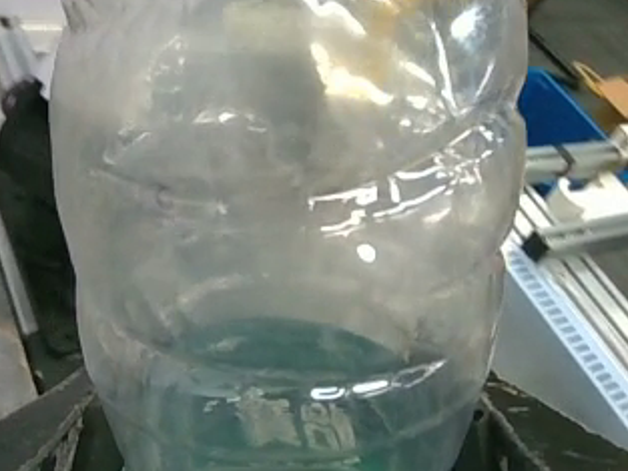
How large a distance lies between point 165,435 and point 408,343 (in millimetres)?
28

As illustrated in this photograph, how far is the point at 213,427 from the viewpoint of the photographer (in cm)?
8.2

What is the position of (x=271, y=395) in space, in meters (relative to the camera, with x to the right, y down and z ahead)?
(-0.004, 0.017, 0.081)

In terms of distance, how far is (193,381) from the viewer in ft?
0.269

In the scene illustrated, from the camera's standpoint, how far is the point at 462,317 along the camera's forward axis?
0.088 meters

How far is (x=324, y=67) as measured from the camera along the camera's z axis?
0.249 feet

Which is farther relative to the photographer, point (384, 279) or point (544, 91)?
point (544, 91)

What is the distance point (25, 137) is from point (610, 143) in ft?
2.477

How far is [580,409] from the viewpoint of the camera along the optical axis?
0.099 meters

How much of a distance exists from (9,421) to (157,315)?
36 mm

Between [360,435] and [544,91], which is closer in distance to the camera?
[360,435]

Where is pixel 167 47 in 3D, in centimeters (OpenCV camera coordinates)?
(-1.4, -1.8, 7.6)

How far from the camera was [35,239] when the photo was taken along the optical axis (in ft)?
1.866

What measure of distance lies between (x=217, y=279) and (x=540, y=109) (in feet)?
6.165

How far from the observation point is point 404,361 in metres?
0.083

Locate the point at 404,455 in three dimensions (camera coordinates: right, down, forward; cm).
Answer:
(1.0, 2.4, 8.5)

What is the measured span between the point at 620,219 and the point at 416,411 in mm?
866

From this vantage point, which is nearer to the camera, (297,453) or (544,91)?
(297,453)

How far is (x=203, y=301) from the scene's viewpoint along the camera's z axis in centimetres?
8.0

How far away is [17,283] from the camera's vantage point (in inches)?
22.75
